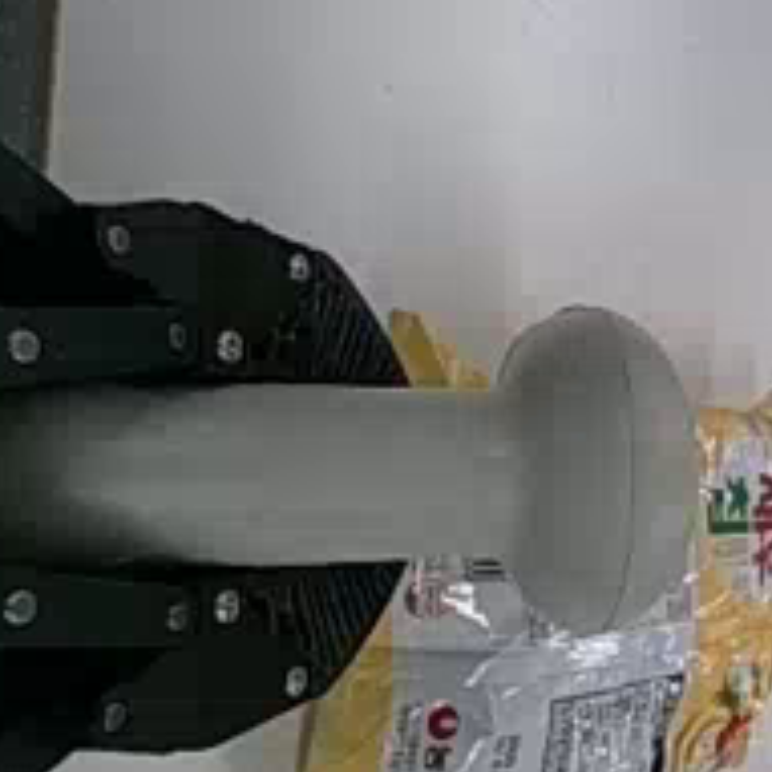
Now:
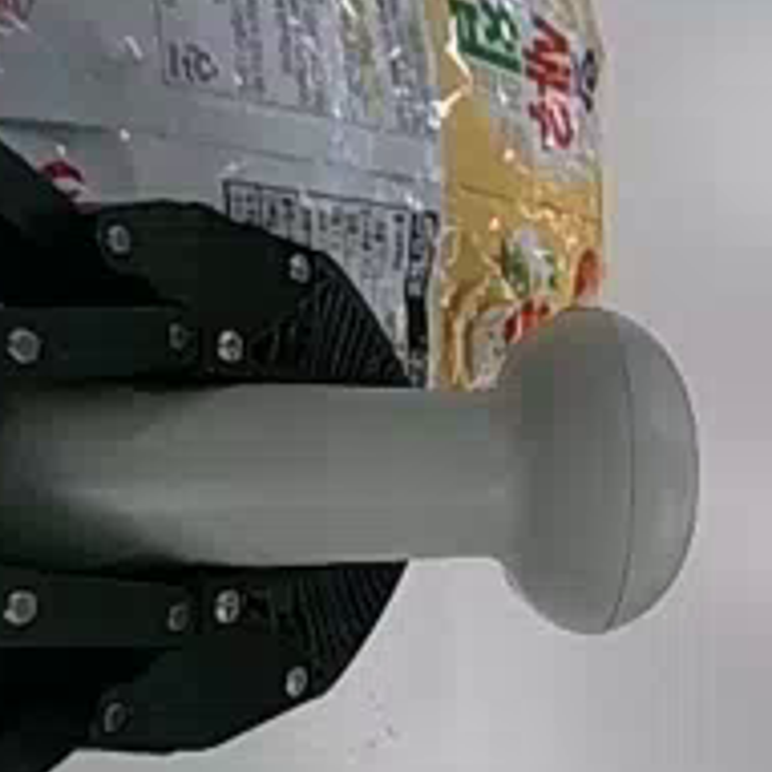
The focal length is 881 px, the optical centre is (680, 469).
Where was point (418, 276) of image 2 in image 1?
[664, 723]
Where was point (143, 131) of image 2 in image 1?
[504, 680]
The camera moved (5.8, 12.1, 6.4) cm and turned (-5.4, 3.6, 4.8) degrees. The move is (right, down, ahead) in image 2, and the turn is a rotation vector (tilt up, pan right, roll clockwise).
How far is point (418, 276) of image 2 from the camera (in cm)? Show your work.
Match in image 1: (664, 723)
Lens distortion: small
Without the rotation = (664, 723) rotated by (5.4, -3.6, -4.8) degrees = (627, 638)
Parallax in y = 638 - 276 = 362 px
Pixels from centre = 638 - 469 = 169 px
Depth = (focal length × move down - pixels from centre × move ahead) / parallax = (881 × 12.1 - 169 × 6.4) / 362 = (10660.1 - 1081.6) / 362 = 9578.5 / 362 = 26.5 cm
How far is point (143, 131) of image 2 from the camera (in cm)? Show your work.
Match in image 1: (504, 680)
Lens distortion: small
Without the rotation = (504, 680) rotated by (5.4, -3.6, -4.8) degrees = (464, 612)
Parallax in y = 612 - 131 = 481 px
Pixels from centre = 612 - 469 = 143 px
Depth = (focal length × move down - pixels from centre × move ahead) / parallax = (881 × 12.1 - 143 × 6.4) / 481 = (10660.1 - 915.2) / 481 = 9744.9 / 481 = 20.3 cm
